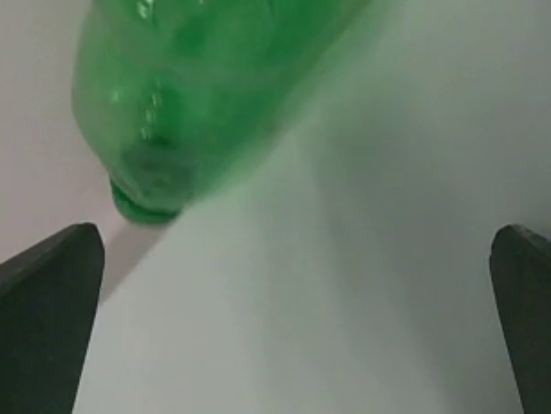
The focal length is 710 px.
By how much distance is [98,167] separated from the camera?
0.920 ft

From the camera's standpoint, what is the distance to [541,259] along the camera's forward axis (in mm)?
122

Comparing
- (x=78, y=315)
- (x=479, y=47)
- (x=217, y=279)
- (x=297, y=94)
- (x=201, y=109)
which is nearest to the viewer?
(x=78, y=315)

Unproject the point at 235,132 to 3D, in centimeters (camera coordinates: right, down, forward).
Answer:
(-1.1, -2.1, 20.3)

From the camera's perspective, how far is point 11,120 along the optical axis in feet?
0.805

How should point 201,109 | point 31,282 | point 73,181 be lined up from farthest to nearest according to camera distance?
1. point 73,181
2. point 201,109
3. point 31,282

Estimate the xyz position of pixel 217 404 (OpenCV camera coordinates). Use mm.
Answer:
(-18, 63, 231)

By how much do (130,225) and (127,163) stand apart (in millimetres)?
106

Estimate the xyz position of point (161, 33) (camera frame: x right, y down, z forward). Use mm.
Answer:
(-24, -37, 151)

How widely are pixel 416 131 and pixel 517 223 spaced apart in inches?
1.49

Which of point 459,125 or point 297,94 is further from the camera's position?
point 297,94

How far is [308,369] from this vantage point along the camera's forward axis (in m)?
0.201

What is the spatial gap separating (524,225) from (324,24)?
64 millimetres

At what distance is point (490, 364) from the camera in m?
0.156

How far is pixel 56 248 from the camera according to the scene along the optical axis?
13.1 cm

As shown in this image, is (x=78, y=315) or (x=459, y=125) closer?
(x=78, y=315)

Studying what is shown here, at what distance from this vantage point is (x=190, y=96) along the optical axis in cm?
18.1

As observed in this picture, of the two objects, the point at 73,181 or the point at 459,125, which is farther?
the point at 73,181

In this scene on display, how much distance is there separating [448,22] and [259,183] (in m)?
0.082

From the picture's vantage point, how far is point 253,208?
22.8cm

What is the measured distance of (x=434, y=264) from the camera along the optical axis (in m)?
0.170

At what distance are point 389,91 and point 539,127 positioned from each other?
47mm

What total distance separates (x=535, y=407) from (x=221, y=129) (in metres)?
0.110
